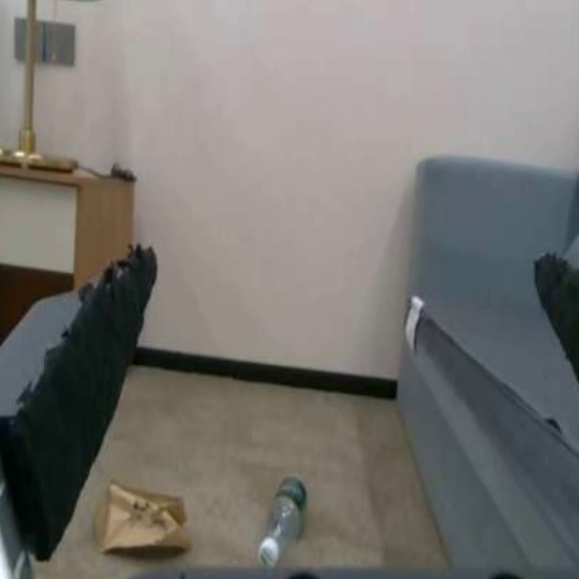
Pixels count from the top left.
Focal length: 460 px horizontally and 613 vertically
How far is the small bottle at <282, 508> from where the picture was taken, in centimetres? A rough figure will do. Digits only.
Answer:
83
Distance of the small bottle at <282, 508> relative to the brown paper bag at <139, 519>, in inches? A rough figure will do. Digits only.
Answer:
10
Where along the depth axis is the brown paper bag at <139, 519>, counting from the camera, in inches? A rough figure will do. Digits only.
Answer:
30
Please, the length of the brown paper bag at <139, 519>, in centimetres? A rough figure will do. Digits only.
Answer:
16
